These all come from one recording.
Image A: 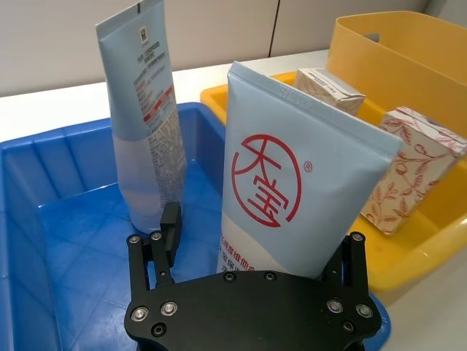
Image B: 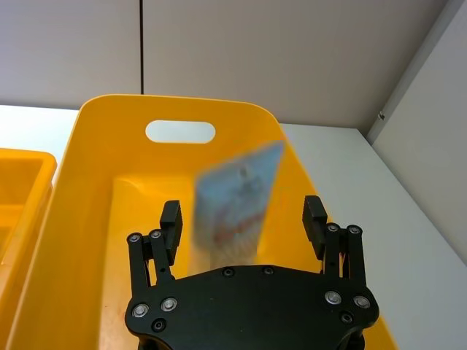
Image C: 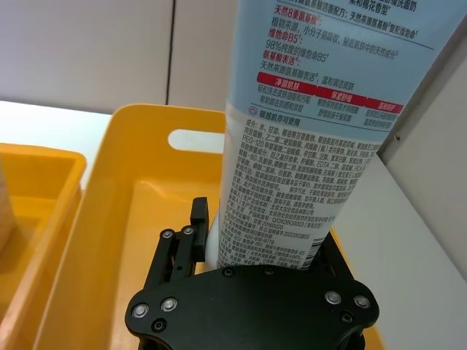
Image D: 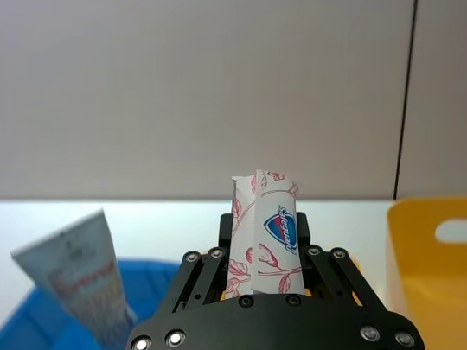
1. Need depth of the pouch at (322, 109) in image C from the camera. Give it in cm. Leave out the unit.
8.7
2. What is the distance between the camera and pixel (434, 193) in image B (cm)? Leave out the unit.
40.4
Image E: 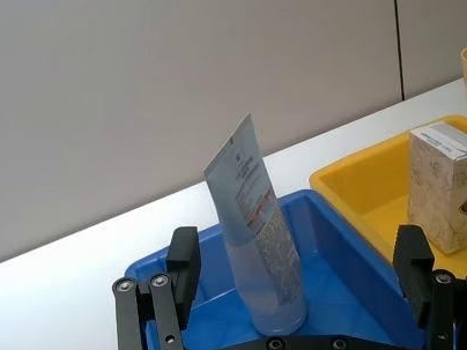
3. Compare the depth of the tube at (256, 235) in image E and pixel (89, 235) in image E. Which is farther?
pixel (89, 235) in image E
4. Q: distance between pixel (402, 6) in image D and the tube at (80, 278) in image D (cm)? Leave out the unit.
41.9
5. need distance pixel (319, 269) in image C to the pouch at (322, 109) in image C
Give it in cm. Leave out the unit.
7.6
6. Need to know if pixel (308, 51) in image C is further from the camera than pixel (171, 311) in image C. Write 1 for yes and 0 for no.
0
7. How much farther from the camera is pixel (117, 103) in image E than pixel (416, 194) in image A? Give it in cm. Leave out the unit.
26.3
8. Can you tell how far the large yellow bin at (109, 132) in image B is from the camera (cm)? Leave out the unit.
28.1
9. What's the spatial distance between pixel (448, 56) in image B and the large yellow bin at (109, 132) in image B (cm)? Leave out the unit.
44.0
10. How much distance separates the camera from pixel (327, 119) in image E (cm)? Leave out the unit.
62.2
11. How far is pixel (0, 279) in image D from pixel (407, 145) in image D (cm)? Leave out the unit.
62.2
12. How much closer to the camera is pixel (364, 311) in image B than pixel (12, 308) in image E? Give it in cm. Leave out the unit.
36.2
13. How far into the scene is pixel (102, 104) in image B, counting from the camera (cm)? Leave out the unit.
25.5
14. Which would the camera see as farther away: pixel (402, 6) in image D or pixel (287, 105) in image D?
pixel (287, 105) in image D
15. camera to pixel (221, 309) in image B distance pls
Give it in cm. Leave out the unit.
10.1
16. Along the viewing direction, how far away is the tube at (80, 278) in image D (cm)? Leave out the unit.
27.4
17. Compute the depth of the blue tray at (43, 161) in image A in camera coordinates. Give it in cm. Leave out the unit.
23.7
